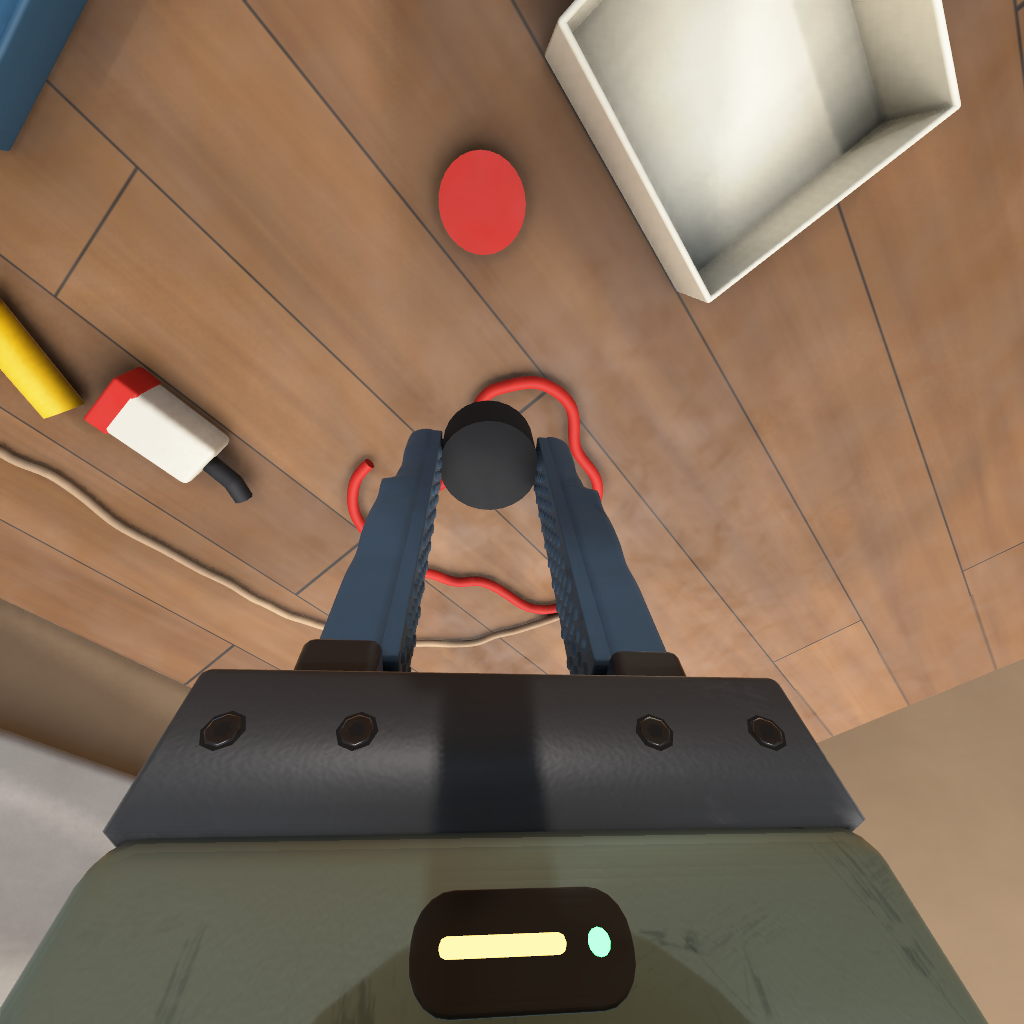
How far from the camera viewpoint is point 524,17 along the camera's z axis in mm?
202

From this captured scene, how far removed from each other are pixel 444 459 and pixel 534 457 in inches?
1.20

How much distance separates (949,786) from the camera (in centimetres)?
143.8

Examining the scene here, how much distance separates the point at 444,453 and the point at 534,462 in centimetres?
3.1

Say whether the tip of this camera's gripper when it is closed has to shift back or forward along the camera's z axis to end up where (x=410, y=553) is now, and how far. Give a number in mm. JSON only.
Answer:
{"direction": "back", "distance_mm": 66}

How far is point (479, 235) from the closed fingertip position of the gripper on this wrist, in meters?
0.14

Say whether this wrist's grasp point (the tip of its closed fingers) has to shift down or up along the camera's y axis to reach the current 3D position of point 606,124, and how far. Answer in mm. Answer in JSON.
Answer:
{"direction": "up", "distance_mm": 146}

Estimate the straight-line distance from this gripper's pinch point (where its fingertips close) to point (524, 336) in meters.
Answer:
0.14

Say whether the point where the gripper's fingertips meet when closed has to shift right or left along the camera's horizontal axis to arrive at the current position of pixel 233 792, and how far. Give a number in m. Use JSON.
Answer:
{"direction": "left", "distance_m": 0.021}

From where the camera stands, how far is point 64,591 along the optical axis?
36.4cm

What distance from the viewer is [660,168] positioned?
232 mm

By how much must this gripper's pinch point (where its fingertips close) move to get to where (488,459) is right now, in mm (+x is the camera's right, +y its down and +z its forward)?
(1, 3, -13)

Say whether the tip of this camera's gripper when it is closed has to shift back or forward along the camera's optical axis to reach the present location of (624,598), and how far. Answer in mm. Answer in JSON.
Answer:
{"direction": "back", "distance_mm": 73}

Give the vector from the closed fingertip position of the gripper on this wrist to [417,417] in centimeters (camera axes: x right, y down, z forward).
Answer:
(-5.4, -4.2, 13.4)

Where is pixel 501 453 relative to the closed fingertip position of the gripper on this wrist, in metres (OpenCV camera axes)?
(0.005, 0.001, -0.014)

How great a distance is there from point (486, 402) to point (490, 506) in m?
0.04

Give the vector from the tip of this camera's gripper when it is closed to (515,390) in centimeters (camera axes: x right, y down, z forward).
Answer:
(1.1, -5.6, 12.2)

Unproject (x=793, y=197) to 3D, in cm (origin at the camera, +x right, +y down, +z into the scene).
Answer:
(14.8, -16.6, 23.9)

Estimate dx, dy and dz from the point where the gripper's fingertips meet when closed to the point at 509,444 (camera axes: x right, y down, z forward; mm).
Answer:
(8, -1, -15)

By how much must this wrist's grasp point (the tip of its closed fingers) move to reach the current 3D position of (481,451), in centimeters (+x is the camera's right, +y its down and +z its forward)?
(-0.2, 0.1, -1.5)
